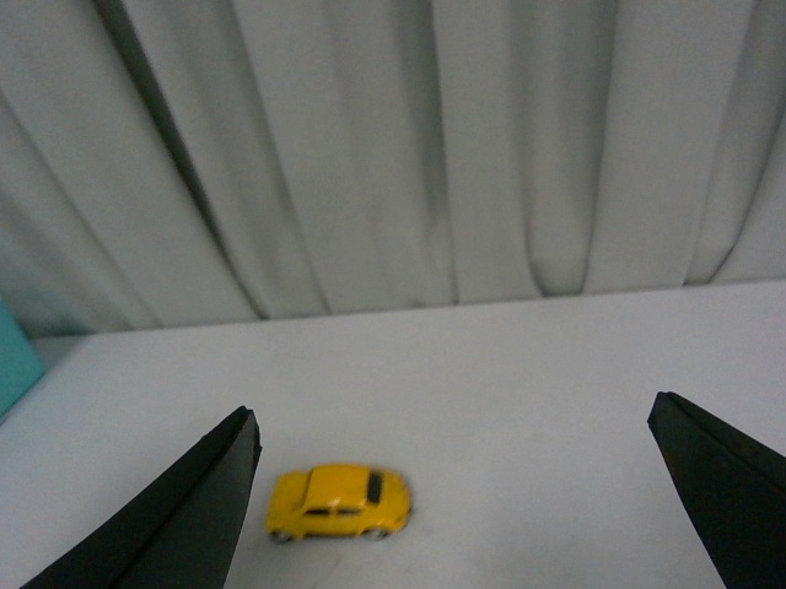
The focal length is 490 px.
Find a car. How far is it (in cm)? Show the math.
Location: (334, 500)
Edge pixels: (269, 505), (409, 499)
Apparent size = √((409 - 269)² + (505 - 499)²) = 140 px
Actual size ≈ 9.6 cm
Depth = focal length × actual size / apparent size = 490 × 9.6 / 140 = 33.6 cm
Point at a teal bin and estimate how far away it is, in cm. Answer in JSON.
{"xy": [20, 365], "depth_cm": 54.9}
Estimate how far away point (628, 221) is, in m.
0.45
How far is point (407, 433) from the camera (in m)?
0.40
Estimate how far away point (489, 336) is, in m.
0.47
